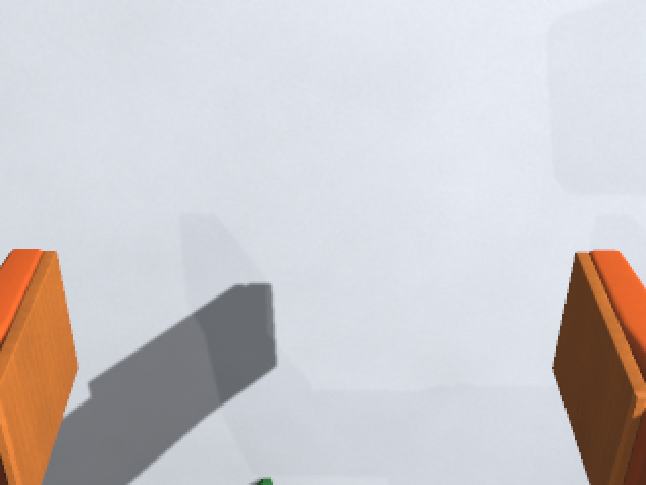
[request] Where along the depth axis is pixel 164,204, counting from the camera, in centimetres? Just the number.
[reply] 18.1
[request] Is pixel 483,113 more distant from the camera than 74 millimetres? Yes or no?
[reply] yes
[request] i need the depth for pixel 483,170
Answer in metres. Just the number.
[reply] 0.176
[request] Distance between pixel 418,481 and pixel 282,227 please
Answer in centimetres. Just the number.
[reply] 8.2
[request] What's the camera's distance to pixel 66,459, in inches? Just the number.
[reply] 8.8
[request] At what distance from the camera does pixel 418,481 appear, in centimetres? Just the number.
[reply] 22.7
